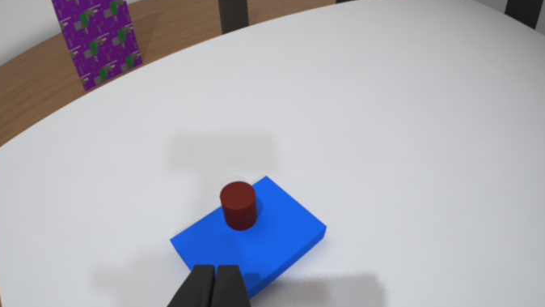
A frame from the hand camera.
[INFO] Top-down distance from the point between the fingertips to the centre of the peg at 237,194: 2 inches
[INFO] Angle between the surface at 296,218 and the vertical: 90 deg
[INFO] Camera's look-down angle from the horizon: 44 deg
